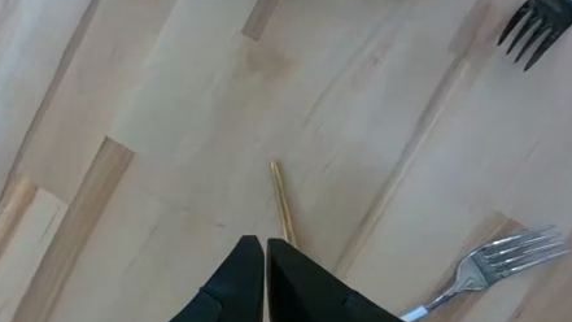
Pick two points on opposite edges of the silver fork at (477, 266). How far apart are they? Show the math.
Real size ≈ 2.2 cm
Endpoints: (471, 252), (486, 287)
Apparent size = sqrt((486 - 471)^2 + (287 - 252)^2) = 38 px
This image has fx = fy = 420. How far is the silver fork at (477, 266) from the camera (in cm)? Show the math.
Depth = focal length * real size / apparent size = 420 * 2.2 / 38 = 24.3 cm
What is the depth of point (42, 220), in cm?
28.0
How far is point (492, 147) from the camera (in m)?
0.235
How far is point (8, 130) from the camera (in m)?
0.279
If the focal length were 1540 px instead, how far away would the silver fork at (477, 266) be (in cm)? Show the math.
Depth = focal length * real size / apparent size = 1540 * 2.2 / 38 = 89.2 cm
